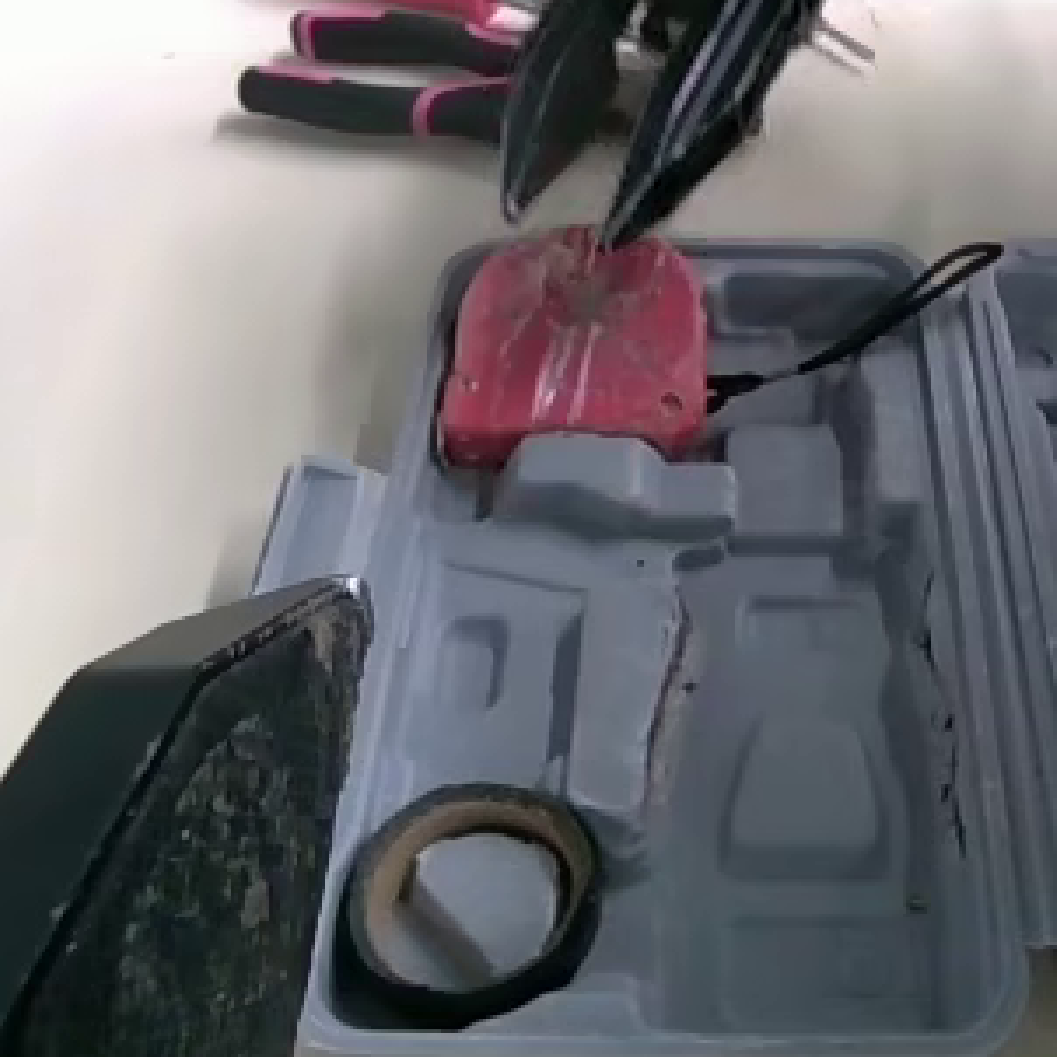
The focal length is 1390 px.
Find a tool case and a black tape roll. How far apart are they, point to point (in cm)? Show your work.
Tool case: pixel (911, 687), depth ≈ 25.2 cm
Black tape roll: pixel (470, 810), depth ≈ 23.0 cm
Gap across the image ≈ 7.8 cm
Depth gap = 25.2 − 23.0 = 2.2 cm
Total distance = √(gap across the image² + depth gap²) = √(7.8² + 2.2²) = 8.1 cm
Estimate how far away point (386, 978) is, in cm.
21.0
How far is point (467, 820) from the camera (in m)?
0.230
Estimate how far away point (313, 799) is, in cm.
8.9
